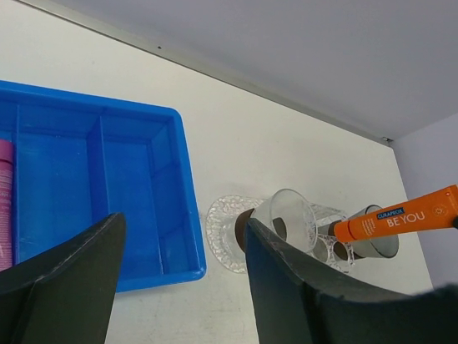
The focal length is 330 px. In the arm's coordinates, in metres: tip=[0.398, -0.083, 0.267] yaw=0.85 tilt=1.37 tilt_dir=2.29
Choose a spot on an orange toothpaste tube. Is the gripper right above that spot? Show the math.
Orange toothpaste tube: at (434, 210)
Spot straight below the gripper: (65, 289)
Gap right in the picture ≈ 0.334 m
Gap up in the picture ≈ 0.086 m
Picture right, in the arm's axes = (cos(yaw), sin(yaw)) = (cos(0.85), sin(0.85)) = (0.660, 0.751)
Picture up, in the arm's axes = (-sin(yaw), cos(yaw)) = (-0.751, 0.660)
Move = gap right × picture right + gap up × picture up = 0.334 × (0.660, 0.751) + 0.086 × (-0.751, 0.660) = (0.156, 0.308) m
Target = tip + move = (0.398, -0.083) + (0.156, 0.308) = (0.554, 0.225) m
Distance to move = √(0.156² + 0.308²) = 0.345 m
Lined up (within 0.02 m)? 0.345 ≥ 0.02, so no
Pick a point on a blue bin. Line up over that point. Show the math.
Blue bin: at (97, 157)
Spot straight below the gripper: (65, 289)
Gap right in the picture ≈ 0.002 m
Gap up in the picture ≈ 0.137 m
Picture right, in the arm's axes = (cos(yaw), sin(yaw)) = (cos(0.85), sin(0.85)) = (0.660, 0.751)
Picture up, in the arm's axes = (-sin(yaw), cos(yaw)) = (-0.751, 0.660)
Move = gap right × picture right + gap up × picture up = 0.002 × (0.660, 0.751) + 0.137 × (-0.751, 0.660) = (-0.102, 0.092) m
Target = tip + move = (0.398, -0.083) + (-0.102, 0.092) = (0.296, 0.009) m
Distance to move = √((-0.102)² + 0.092²) = 0.137 m
Lined up already (within 0.02 m)? 0.137 ≥ 0.02, so no
